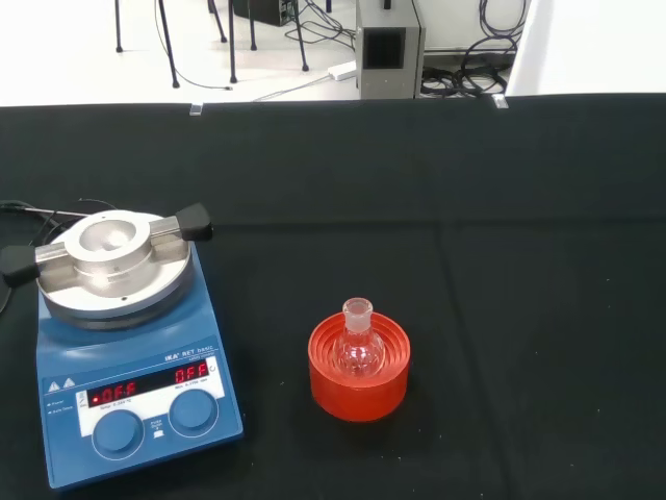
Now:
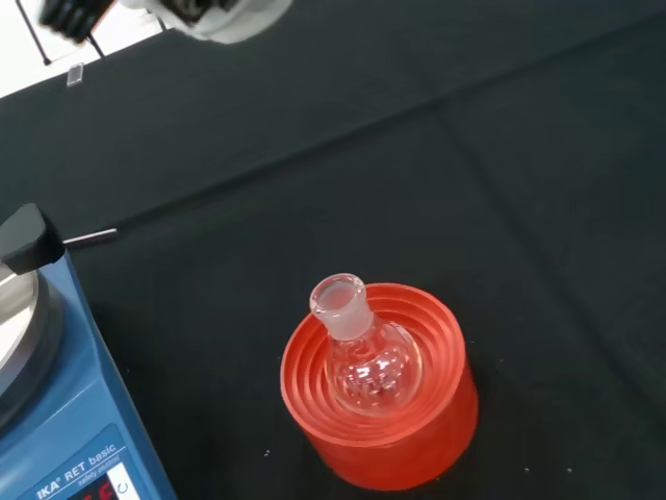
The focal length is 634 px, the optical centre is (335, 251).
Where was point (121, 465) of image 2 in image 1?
[214, 357]
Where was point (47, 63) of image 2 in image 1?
[118, 50]
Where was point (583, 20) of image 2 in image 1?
[540, 204]
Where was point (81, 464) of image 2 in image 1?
[192, 350]
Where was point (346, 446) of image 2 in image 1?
[335, 383]
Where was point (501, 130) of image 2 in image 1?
[467, 253]
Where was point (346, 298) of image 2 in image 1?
[361, 310]
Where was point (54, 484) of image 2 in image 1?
[175, 355]
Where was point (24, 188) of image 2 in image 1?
[150, 177]
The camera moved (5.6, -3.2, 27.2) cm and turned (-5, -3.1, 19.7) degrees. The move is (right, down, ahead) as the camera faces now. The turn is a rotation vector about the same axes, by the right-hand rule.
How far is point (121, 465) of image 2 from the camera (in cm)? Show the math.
Match in image 1: (214, 357)
Lens distortion: small
Without the rotation = (214, 357) rotated by (5, 3.1, -19.7) degrees = (282, 329)
Shift in x = 282 - 121 = 161 px
Pixels from centre = 282 - 335 = -53 px
Depth = (focal length * move right - pixels from centre * move ahead) / shift = (634 * 5.6 - (-53) * 27.2) / 161 = (3550.4 - (-1441.6)) / 161 = 4992 / 161 = 31.0 cm
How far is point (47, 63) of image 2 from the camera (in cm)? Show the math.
Match in image 1: (118, 50)
Lens distortion: small
Without the rotation = (118, 50) rotated by (5, 3.1, -19.7) degrees = (86, 74)
Shift in x = 86 - 47 = 39 px
Pixels from centre = 86 - 335 = -249 px
Depth = (focal length * move right - pixels from centre * move ahead) / shift = (634 * 5.6 - (-249) * 27.2) / 39 = (3550.4 - (-6772.8)) / 39 = 10323.2 / 39 = 264.7 cm
